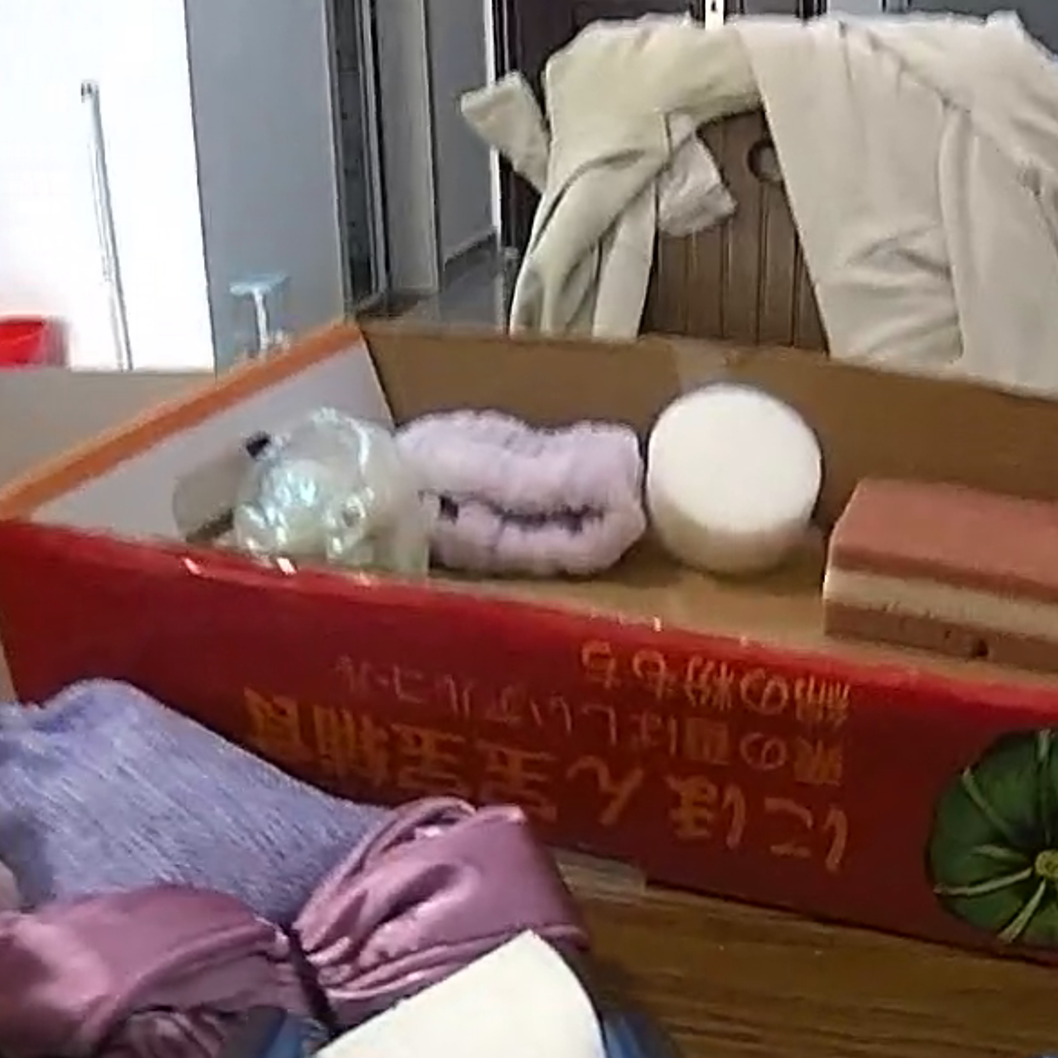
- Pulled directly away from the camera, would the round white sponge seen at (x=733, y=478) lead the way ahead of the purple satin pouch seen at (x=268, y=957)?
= yes
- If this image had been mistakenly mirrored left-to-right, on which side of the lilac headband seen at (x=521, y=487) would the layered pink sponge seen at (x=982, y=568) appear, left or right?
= left
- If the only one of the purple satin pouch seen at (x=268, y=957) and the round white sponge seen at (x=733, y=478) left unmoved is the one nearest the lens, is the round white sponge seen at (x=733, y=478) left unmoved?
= no
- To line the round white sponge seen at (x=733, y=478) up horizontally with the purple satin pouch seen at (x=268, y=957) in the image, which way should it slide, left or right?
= left
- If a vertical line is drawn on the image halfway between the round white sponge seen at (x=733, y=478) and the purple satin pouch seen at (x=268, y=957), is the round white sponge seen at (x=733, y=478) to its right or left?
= right
